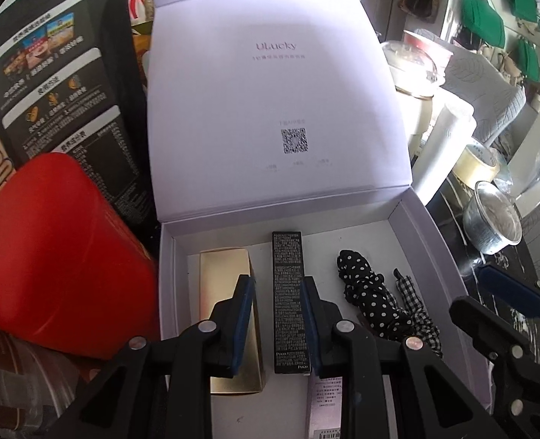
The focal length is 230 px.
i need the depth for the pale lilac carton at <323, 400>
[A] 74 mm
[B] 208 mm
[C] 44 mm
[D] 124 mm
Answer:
D
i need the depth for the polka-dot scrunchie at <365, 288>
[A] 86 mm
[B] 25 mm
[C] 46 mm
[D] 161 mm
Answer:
D
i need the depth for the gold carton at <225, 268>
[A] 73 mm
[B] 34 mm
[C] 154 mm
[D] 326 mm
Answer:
C
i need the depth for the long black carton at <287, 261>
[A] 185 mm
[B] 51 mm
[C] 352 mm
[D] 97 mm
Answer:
A
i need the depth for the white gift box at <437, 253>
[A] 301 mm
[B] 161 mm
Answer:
B
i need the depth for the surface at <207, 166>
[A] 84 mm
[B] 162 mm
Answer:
B
